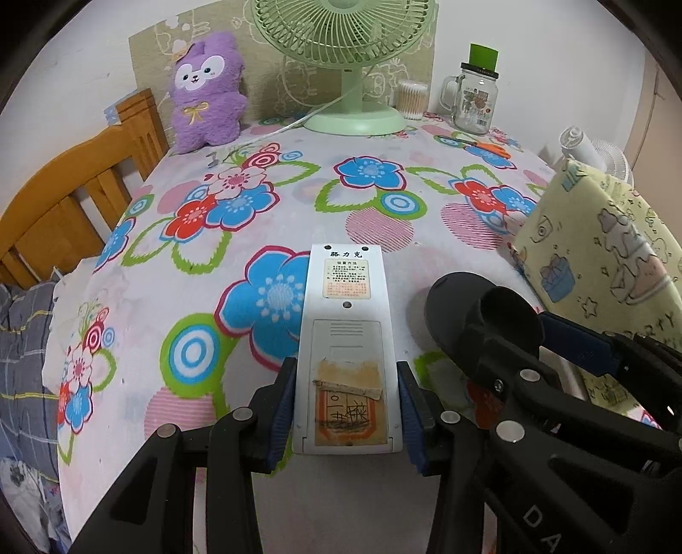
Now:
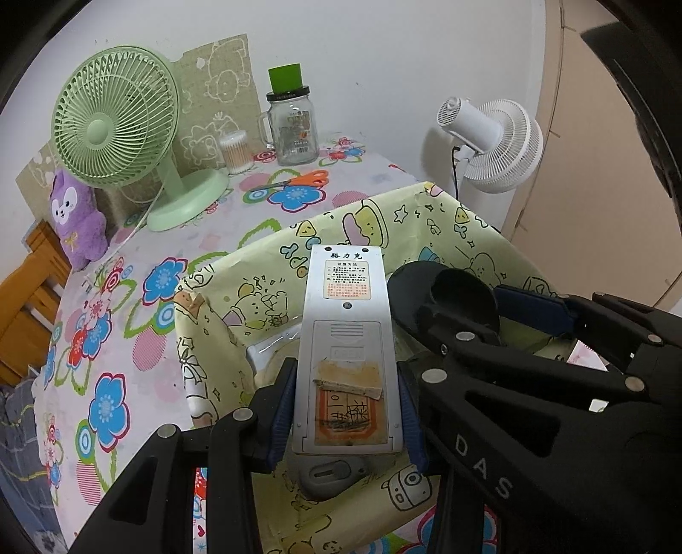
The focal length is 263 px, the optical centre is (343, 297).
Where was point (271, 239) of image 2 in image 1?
[600, 172]
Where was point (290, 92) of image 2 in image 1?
[485, 70]
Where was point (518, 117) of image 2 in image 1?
[619, 162]
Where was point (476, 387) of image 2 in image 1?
on the gripper
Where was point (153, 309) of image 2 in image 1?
[369, 193]
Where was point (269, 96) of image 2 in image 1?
[464, 64]
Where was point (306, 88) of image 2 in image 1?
[496, 74]
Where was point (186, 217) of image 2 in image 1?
[372, 131]
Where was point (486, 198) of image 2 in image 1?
hidden
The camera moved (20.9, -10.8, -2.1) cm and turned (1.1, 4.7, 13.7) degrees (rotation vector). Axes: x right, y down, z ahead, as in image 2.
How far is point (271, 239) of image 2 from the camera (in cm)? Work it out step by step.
In image 1: (600, 172)
Lens distortion: too large to triangulate
Depth by eye ≈ 15.0 cm
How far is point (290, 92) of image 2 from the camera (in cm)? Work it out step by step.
In image 1: (485, 70)
Lens distortion: too large to triangulate
Depth by eye ≈ 31.3 cm
